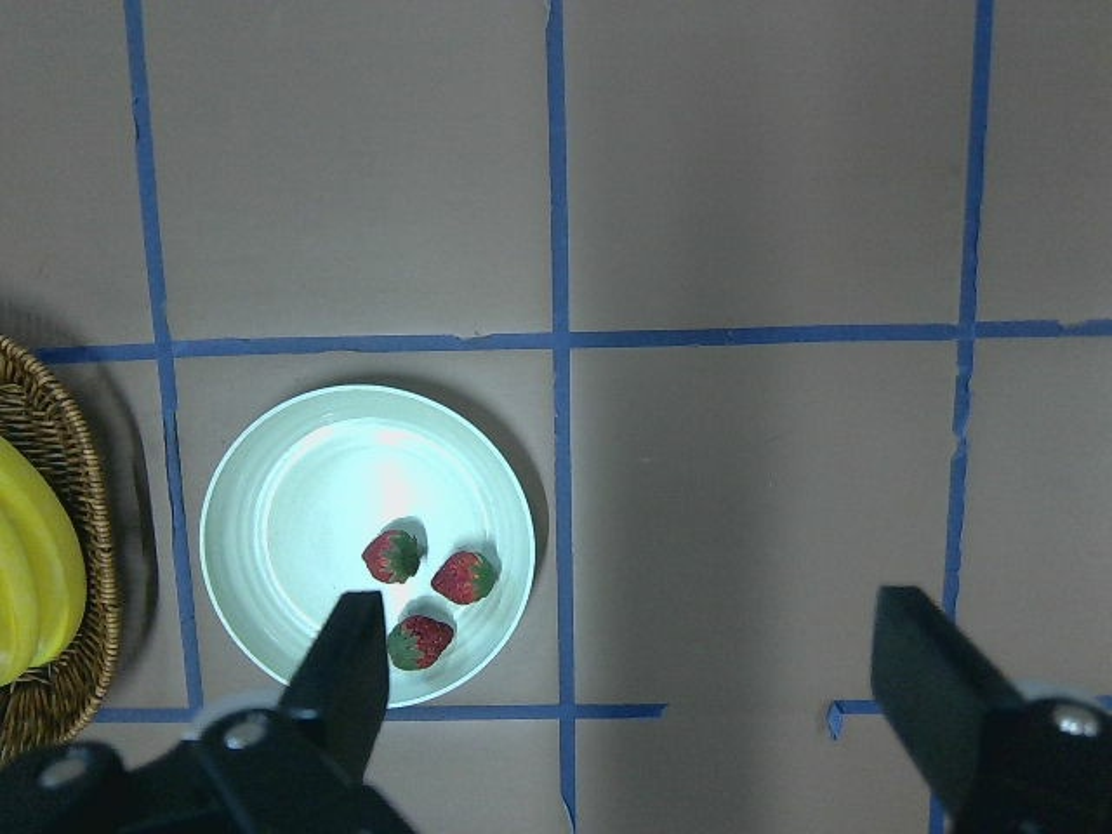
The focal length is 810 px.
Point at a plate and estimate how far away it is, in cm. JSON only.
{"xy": [315, 494], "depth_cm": 48.8}
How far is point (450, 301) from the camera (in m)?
0.47
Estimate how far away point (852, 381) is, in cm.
47.9
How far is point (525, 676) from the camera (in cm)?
51.2
